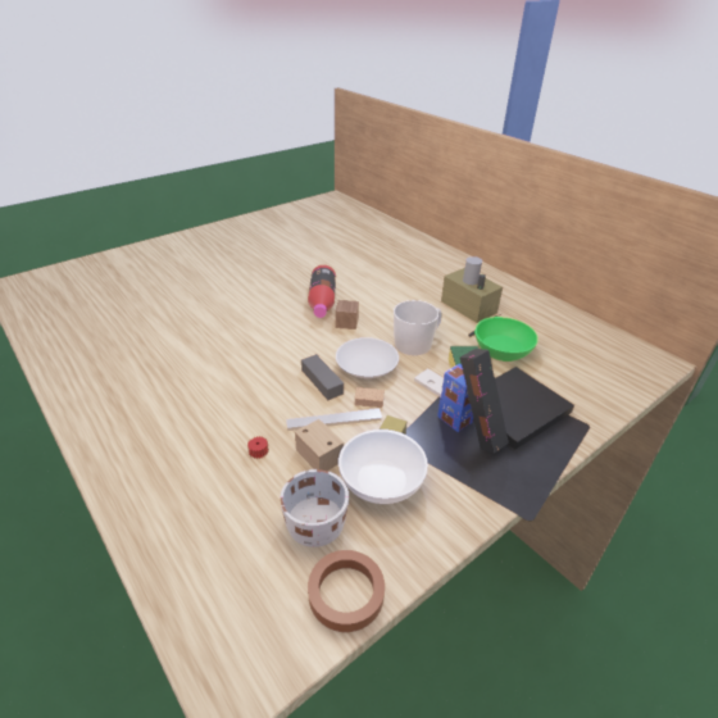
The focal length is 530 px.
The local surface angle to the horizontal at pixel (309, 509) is 0°.
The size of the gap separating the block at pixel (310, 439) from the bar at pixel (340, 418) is 25mm.
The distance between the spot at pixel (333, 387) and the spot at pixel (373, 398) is 81mm.
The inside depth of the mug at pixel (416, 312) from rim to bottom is 83mm.
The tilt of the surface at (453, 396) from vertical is 0°.
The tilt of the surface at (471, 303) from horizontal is 90°.
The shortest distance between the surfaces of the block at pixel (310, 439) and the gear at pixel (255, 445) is 48mm.
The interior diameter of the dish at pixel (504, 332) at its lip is 131mm.
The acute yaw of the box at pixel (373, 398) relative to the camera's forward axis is 85°.
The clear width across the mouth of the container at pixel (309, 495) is 94mm.
